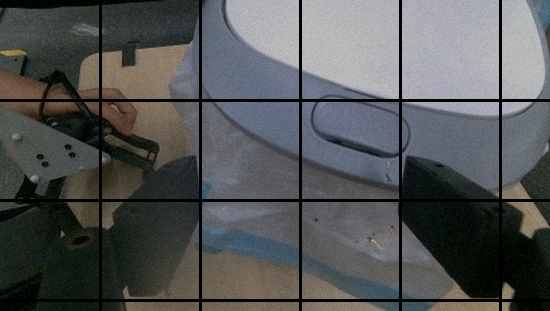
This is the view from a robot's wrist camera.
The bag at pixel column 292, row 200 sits 147 millimeters from the camera.
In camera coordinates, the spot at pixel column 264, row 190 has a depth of 148 millimeters.
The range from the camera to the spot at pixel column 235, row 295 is 306 millimeters.
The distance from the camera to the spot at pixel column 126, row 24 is 1380 millimeters.
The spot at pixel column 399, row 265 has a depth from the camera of 139 millimeters.
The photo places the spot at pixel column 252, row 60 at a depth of 129 millimeters.
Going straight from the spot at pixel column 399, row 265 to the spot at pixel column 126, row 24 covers 1633 millimeters.
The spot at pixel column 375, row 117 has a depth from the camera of 120 millimeters.
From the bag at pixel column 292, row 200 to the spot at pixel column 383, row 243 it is 49 millimeters.
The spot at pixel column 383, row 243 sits 136 millimeters from the camera.
